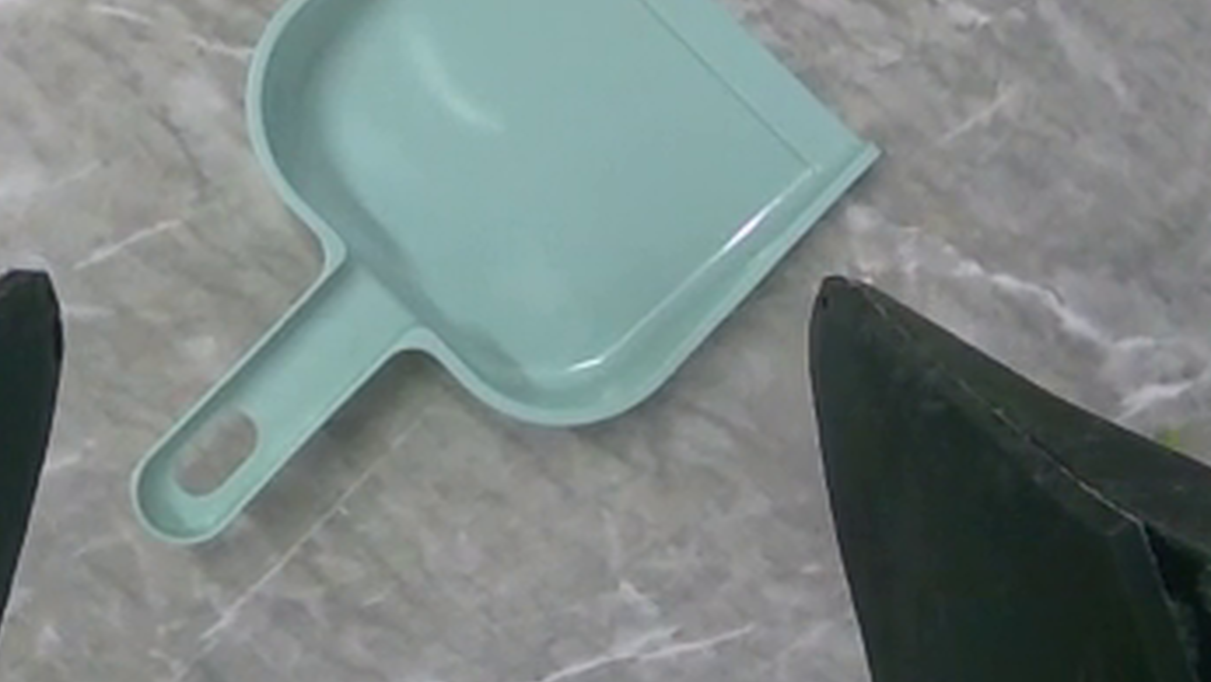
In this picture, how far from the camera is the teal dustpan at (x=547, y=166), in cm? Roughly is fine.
Approx. 38 cm
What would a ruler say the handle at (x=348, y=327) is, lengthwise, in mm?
Approx. 84 mm
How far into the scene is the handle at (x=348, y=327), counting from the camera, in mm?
Approx. 354 mm
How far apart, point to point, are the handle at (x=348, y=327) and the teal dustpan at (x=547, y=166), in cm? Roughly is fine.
Approx. 7 cm
